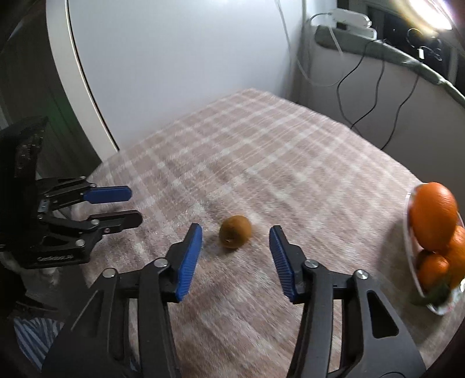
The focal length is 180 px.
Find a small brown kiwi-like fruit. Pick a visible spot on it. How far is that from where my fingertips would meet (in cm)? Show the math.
Where the fingertips would meet: at (235, 232), depth ≈ 12.9 cm
Small brown kiwi-like fruit: at (236, 228), depth ≈ 14.3 cm
Ahead = object depth - fingertip depth = 14.3 - 12.9 = 1.4 cm
Right of the fingertips ≈ 0.1 cm
Down from the fingertips ≈ 0.1 cm
Distance = √(ahead² + right² + down²) = √(1.4² + 0.1² + 0.1²) = 1.4 cm
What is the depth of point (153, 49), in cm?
23.1
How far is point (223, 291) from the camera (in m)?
0.129
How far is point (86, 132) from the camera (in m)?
0.227
